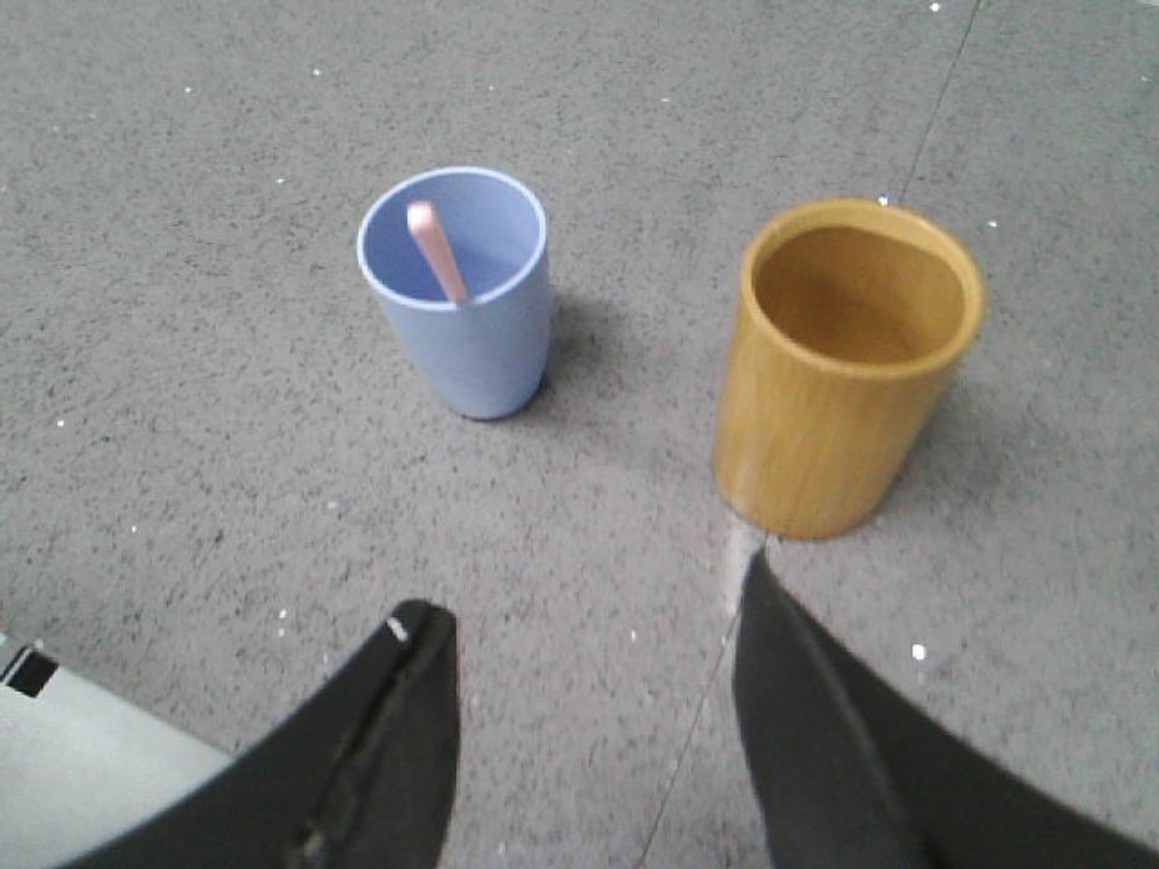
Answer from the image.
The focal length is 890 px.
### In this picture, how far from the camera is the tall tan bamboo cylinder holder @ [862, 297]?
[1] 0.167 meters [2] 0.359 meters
[2]

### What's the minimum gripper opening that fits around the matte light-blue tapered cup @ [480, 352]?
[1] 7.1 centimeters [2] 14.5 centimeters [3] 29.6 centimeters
[1]

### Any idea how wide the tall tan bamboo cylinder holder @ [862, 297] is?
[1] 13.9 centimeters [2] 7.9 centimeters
[2]

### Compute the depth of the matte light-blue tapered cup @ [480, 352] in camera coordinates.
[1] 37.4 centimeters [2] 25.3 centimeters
[1]

